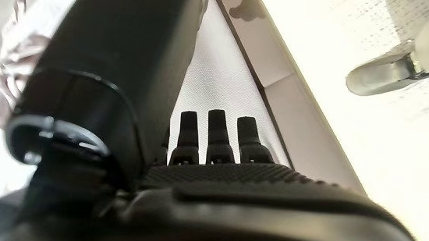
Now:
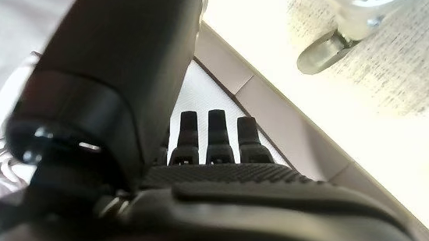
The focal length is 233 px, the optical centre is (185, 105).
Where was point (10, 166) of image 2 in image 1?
[15, 80]
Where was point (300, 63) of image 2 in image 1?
[350, 79]
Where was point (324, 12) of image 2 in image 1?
[400, 31]
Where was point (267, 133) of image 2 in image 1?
[283, 139]
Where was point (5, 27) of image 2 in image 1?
out of view
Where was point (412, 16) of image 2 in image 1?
out of view
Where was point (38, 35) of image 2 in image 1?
out of view
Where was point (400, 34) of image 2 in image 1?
out of view
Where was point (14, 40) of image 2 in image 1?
out of view
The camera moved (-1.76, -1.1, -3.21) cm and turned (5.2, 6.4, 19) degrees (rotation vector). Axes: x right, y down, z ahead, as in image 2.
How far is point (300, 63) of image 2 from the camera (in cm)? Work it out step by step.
Match in image 1: (350, 79)
Lens distortion: small
Without the rotation = (350, 79) rotated by (-5.2, -6.4, -19) degrees = (300, 57)
Shift in y = 57 - 63 = -6 px, too small to triangulate
Depth: about 61.8 cm
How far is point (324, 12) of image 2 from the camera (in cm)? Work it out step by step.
Match in image 1: (400, 31)
Lens distortion: small
Without the rotation = (400, 31) rotated by (-5.2, -6.4, -19) degrees = (323, 4)
Shift in y = 4 - 12 = -8 px, too small to triangulate
Depth: about 62.3 cm
